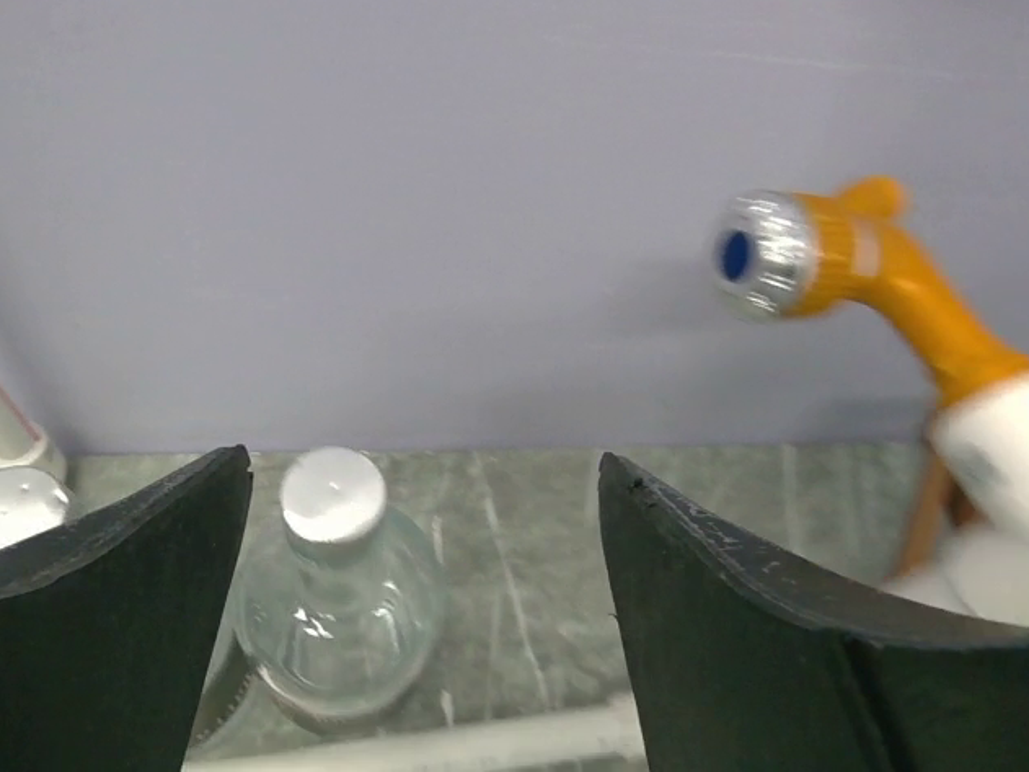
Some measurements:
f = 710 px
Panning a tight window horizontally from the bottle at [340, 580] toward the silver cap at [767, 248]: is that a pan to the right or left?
right

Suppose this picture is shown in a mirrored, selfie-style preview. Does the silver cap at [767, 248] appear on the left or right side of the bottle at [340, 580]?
left

